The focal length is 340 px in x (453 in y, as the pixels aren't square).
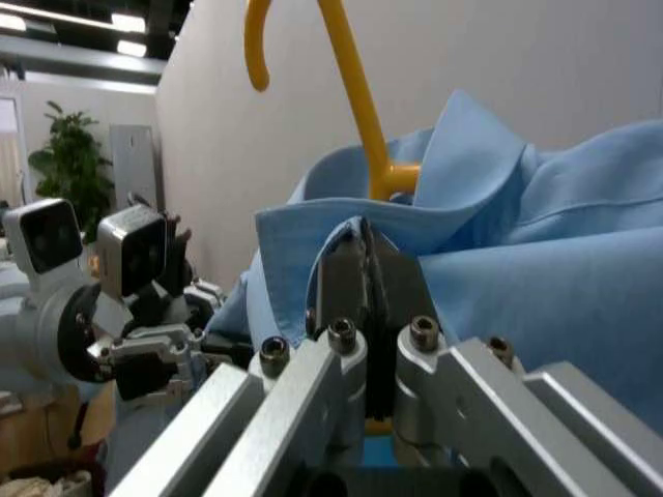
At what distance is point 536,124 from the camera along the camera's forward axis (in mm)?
595

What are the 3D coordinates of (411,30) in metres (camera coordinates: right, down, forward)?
(0.205, -0.401, 0.816)

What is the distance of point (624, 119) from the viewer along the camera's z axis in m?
0.498

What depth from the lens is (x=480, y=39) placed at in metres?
0.673

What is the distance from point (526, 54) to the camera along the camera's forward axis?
0.602 m

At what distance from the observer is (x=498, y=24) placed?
2.098 feet

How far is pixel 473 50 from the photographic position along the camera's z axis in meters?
0.685

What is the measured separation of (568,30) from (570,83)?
0.212 feet

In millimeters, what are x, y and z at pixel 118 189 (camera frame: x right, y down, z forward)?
(-2132, -461, 3412)

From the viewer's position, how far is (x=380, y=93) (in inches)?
36.08

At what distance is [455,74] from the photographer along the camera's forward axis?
725 millimetres

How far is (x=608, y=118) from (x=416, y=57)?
0.418 metres

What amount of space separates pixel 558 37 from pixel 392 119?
0.397 m

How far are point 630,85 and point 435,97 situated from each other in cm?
35.4

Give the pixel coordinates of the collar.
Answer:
(300, 230)
